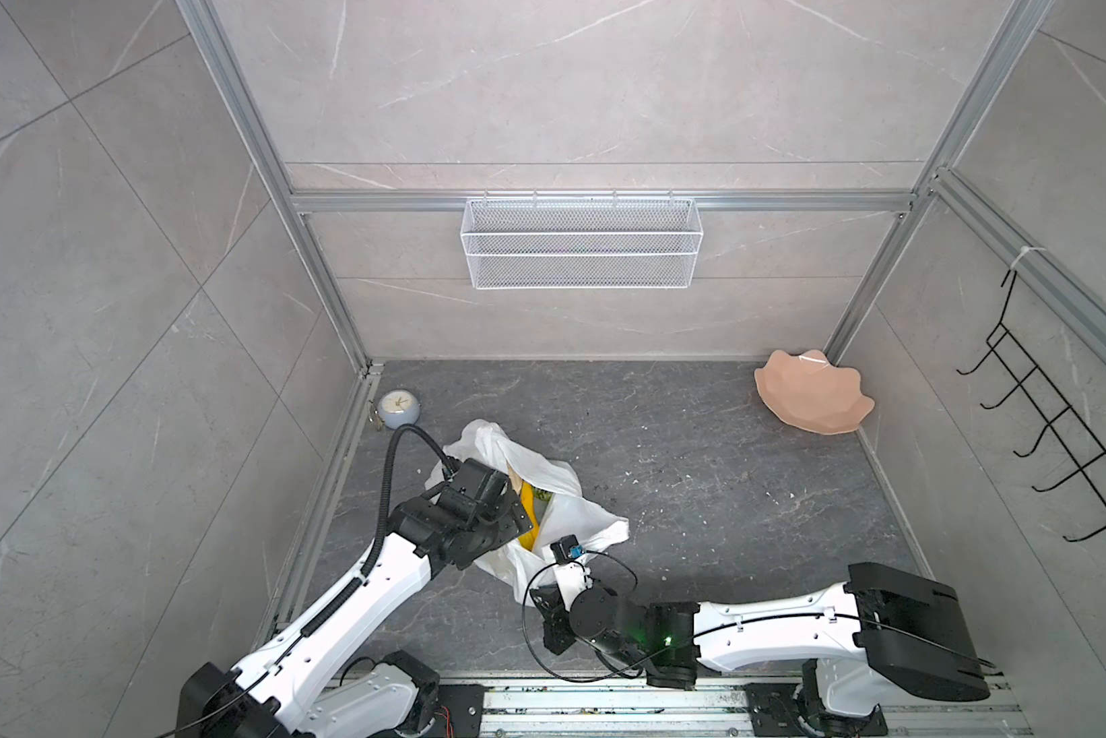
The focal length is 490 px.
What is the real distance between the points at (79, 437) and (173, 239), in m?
0.296
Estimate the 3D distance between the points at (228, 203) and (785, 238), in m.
1.031
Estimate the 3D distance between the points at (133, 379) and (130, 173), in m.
0.258
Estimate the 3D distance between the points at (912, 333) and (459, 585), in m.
1.004
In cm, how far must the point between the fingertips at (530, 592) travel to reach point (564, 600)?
9.5
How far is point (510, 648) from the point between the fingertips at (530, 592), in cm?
14.3
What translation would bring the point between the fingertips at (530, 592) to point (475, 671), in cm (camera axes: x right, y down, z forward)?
-9.3, 14.8, 5.1
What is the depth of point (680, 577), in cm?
88.7
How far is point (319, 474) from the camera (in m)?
1.084
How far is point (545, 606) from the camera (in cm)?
72.3
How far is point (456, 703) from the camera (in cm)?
75.5
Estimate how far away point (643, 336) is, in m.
1.214
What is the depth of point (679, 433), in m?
1.095
